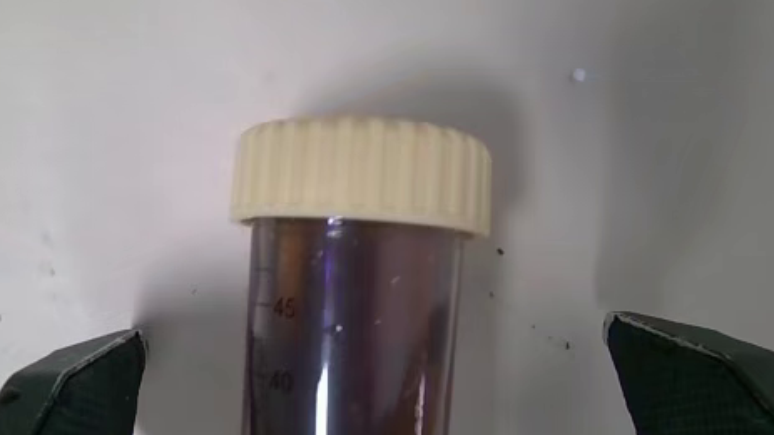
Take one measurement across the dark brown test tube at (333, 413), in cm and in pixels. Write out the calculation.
True size ≈ 2.5 cm
Edges: (243, 413), (448, 415)
Apparent size = sqrt((448 - 243)^2 + (415 - 413)^2) = 205 px
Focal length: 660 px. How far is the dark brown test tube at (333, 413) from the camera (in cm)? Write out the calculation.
Distance = focal length * true size / apparent size = 660 * 2.5 / 205 = 8.0 cm
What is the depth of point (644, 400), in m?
0.087
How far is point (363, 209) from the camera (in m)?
0.075
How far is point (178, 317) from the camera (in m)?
0.102
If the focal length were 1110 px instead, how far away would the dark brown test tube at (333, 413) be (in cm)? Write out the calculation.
Distance = focal length * true size / apparent size = 1110 * 2.5 / 205 = 13.5 cm
